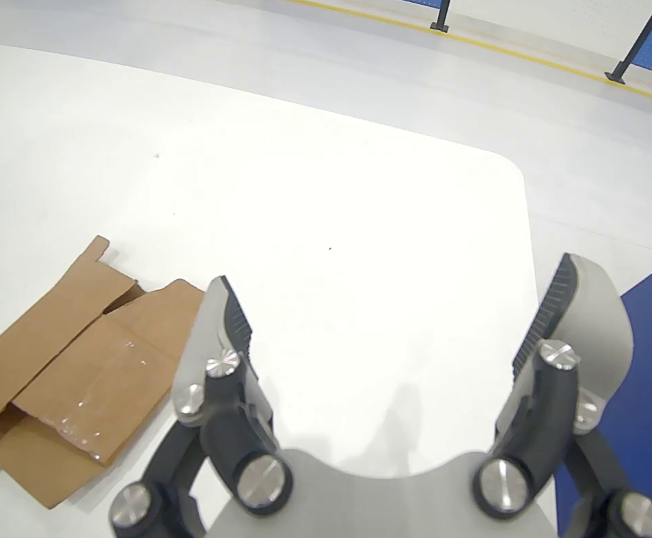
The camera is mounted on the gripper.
Which one is more distant from the lens: the spot at (364, 156) or the spot at (513, 57)?
Answer: the spot at (513, 57)
How much distance lies between the spot at (513, 57) and the spot at (94, 7), point to point? Give it in metres.
Answer: 3.09 meters
The spot at (94, 7) is how far from the camera? Give it in metres.
Answer: 2.29 meters
The spot at (346, 435) — depth? Give it in metres.
Answer: 0.25 meters
What distance is the spot at (374, 286) from the camera at? Give it in metres.
Answer: 0.33 meters
